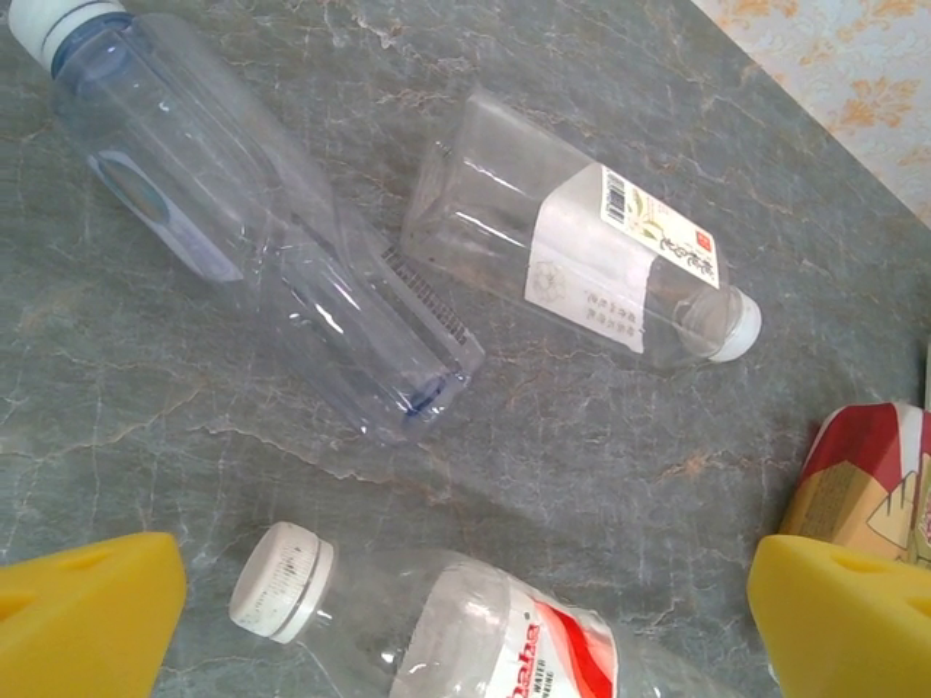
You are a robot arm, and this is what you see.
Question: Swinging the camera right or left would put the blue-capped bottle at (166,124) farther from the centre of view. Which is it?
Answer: right

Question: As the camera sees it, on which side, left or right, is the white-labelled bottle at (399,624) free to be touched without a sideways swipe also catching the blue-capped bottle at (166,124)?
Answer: right

